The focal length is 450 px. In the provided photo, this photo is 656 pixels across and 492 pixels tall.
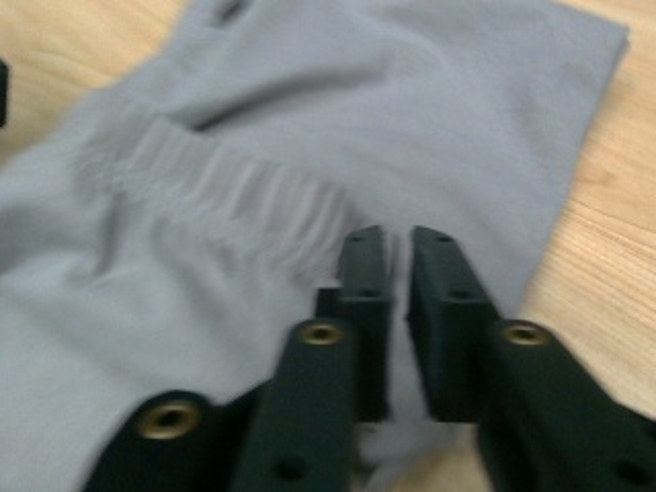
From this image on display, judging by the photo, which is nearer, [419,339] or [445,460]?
[419,339]

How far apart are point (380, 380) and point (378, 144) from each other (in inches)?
5.24

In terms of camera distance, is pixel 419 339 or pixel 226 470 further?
pixel 419 339

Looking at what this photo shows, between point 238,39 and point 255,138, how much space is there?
64 mm

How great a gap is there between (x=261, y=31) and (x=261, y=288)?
0.140m

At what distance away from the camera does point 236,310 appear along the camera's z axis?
165mm

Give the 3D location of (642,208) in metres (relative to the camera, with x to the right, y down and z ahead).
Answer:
(0.121, -0.015, 0.164)

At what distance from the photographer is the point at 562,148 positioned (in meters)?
0.180

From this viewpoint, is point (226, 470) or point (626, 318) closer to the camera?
point (226, 470)

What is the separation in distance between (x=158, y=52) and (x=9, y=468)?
19.6 centimetres

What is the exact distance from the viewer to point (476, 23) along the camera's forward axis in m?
0.212

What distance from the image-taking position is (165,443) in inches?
2.16

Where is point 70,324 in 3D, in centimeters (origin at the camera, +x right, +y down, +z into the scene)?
(-9.4, 2.9, 16.8)

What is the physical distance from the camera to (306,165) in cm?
19.1

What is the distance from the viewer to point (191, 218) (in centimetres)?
18.3

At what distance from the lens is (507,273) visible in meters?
0.158

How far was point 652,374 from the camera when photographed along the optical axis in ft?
0.441
